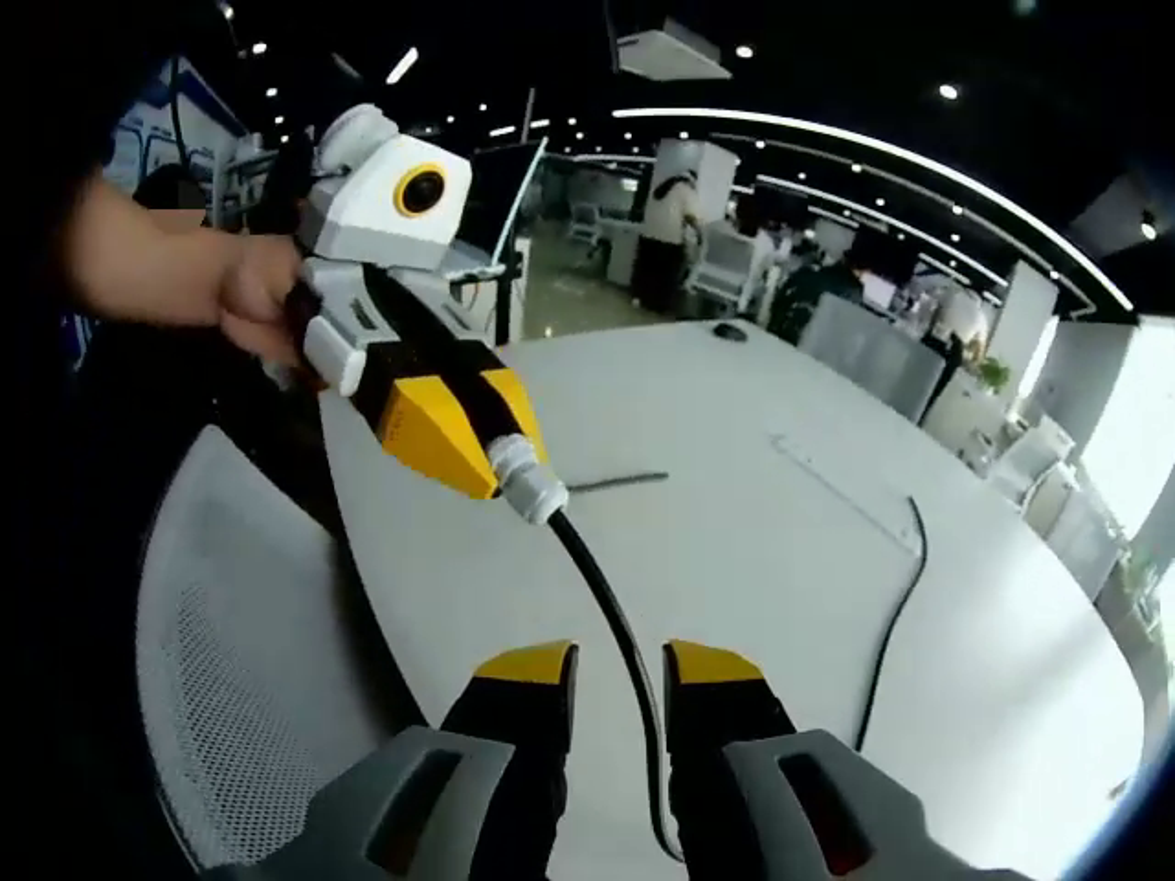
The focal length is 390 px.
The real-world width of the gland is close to two centimetres.
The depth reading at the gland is twelve centimetres.
